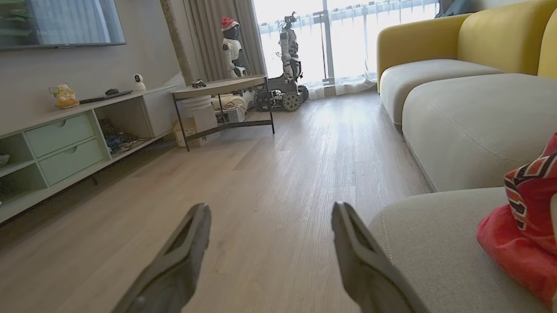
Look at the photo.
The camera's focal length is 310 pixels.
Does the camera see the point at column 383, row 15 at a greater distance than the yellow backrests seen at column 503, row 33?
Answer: yes
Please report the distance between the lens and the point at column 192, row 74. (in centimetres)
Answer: The camera is separated from the point at column 192, row 74 by 309 cm.
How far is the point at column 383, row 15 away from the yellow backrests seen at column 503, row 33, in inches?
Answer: Taking depth into account, the point at column 383, row 15 and the yellow backrests seen at column 503, row 33 are 84 in apart.
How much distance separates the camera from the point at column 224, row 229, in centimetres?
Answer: The point at column 224, row 229 sits 119 cm from the camera.
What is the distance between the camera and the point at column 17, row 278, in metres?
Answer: The point at column 17, row 278 lies at roughly 1.08 m from the camera.
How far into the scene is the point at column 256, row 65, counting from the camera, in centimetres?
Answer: In camera coordinates, the point at column 256, row 65 has a depth of 383 cm.
